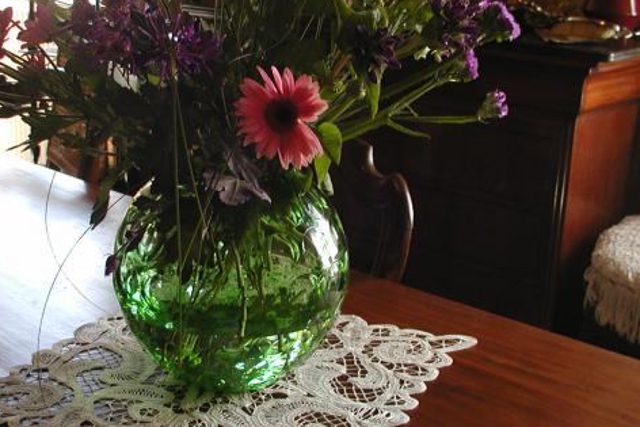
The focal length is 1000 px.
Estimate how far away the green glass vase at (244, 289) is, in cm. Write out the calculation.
Edges: (112, 281), (348, 281)
Real size ≈ 22.7 cm
Size in the image = 348 - 112 = 236 px
Depth = focal length × real size / size in the image = 1000 × 22.7 / 236 = 96.2 cm
